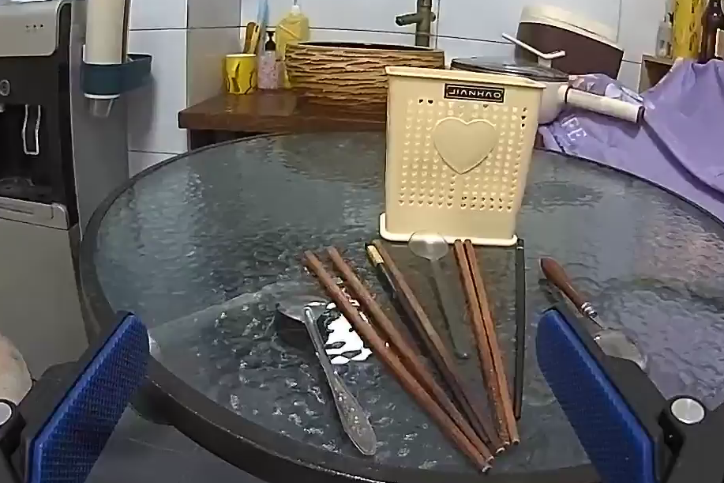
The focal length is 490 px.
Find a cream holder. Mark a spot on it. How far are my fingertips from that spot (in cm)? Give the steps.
Where the fingertips would meet: pixel (342, 298), depth ≈ 13.1 cm
Cream holder: pixel (459, 155), depth ≈ 42.3 cm
Ahead = object depth - fingertip depth = 42.3 - 13.1 = 29.2 cm
Right of the fingertips ≈ 10.4 cm
Down from the fingertips ≈ -5.0 cm
Distance = √(ahead² + right² + down²) = √(29.2² + 10.4² + (-5.0)²) = 31.4 cm
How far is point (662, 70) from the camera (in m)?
1.249
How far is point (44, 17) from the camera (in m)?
0.761
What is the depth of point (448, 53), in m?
1.398
